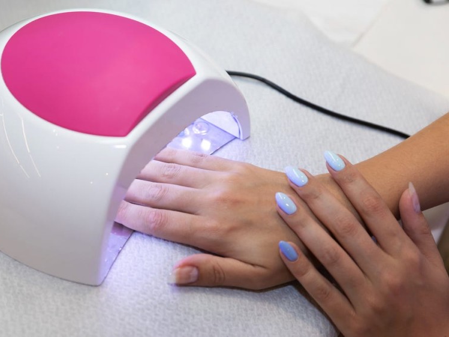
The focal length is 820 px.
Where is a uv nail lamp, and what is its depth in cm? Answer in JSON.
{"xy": [73, 132], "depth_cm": 53.6}
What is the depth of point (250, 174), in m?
0.598
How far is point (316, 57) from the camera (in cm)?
73.6
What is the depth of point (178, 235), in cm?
57.4
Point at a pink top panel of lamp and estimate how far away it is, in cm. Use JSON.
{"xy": [93, 71], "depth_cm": 56.1}
